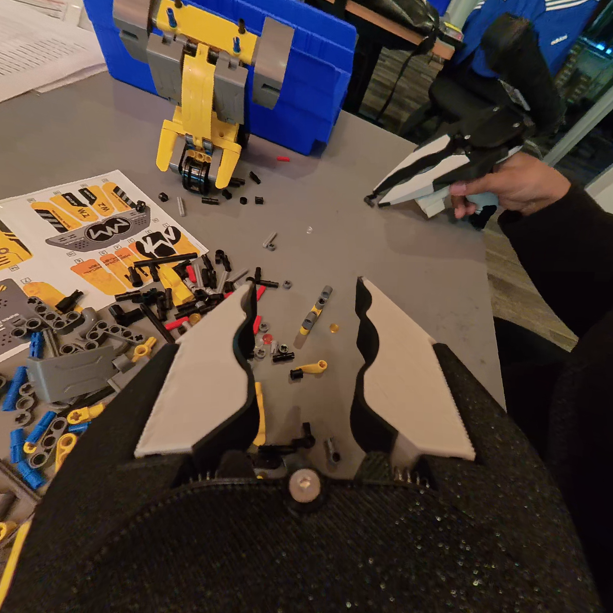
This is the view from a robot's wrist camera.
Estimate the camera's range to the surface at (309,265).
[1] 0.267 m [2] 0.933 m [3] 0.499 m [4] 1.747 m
[1] 0.267 m
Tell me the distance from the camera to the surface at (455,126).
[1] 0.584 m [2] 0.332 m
[2] 0.332 m
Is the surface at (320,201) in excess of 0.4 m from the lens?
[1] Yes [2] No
[2] No
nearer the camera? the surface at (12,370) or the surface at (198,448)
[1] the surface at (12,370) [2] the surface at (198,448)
[2] the surface at (198,448)
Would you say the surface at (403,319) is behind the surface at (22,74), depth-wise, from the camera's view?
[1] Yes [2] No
[2] No
